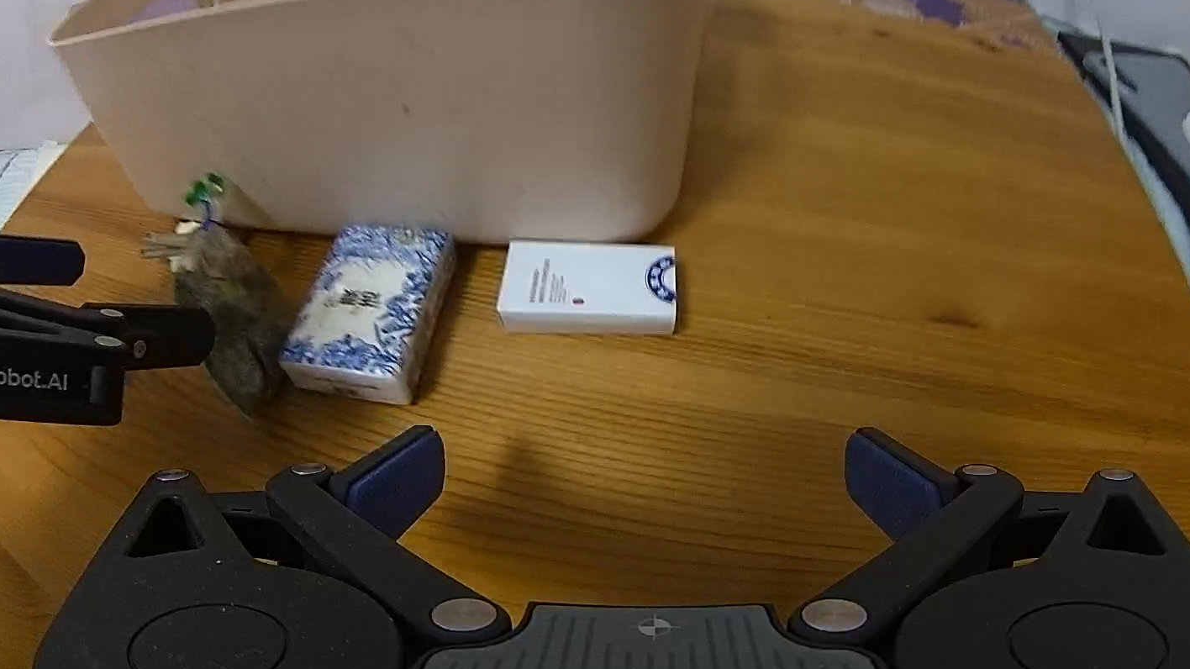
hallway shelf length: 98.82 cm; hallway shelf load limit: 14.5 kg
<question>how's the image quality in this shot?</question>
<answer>it's a bit soft and grainy, but the main objects are still easy to make out.</answer>
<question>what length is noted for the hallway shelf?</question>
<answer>98.82 cm</answer>
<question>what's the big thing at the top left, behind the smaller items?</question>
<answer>a beige plastic bin</answer>
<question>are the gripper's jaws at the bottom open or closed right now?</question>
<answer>the gripper is open, with a wide gap between its two fingers.</answer>
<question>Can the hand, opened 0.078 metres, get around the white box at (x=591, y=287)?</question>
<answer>Yes.</answer>
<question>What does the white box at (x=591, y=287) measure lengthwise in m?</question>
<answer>0.058 metres.</answer>
